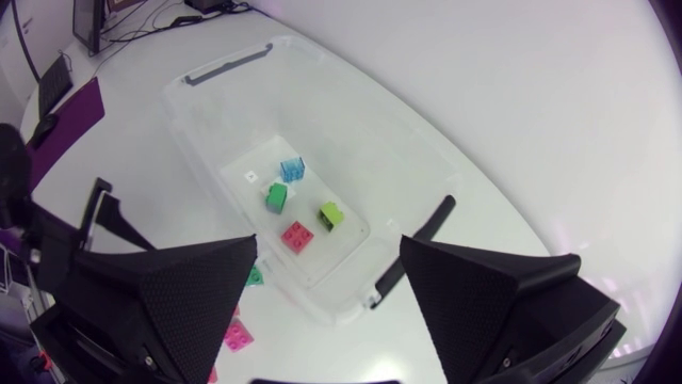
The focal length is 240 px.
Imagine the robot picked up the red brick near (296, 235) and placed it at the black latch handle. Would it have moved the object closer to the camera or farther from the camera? closer
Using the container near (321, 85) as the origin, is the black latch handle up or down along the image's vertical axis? down
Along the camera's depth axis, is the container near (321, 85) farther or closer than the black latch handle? farther
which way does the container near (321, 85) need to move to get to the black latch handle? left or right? right
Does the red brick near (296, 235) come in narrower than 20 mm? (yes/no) no
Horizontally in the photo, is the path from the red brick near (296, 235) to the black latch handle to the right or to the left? right
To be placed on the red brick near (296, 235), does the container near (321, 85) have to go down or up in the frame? down
